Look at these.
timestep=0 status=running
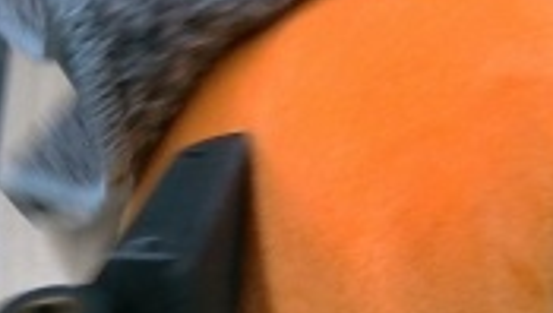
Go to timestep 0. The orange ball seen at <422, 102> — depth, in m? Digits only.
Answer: 0.105
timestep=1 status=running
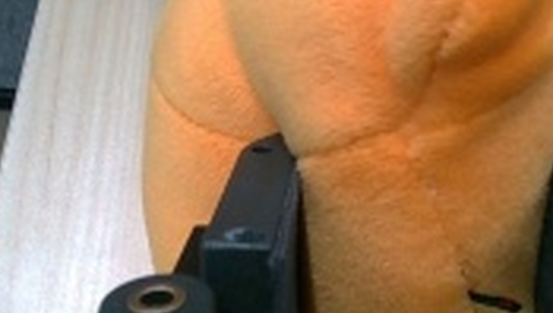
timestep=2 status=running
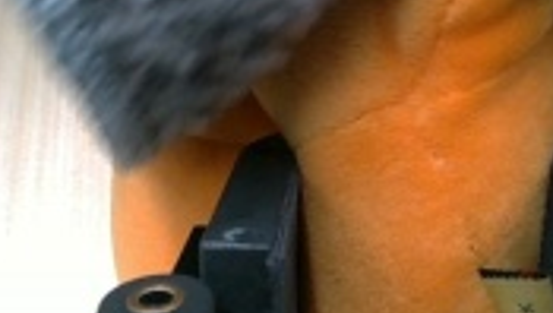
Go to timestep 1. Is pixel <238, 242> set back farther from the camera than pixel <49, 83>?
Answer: No
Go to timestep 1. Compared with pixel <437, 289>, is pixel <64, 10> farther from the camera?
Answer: Yes
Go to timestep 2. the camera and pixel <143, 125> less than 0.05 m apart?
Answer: No
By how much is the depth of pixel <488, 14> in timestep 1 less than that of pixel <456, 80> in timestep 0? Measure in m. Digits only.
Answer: 0.030
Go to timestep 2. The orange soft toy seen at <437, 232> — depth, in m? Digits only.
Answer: 0.080
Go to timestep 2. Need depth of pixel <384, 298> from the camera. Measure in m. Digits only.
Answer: 0.083
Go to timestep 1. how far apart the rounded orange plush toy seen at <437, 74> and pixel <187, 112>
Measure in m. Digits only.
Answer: 0.040
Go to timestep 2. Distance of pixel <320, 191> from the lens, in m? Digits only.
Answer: 0.085
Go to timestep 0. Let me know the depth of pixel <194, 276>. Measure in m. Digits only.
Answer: 0.071
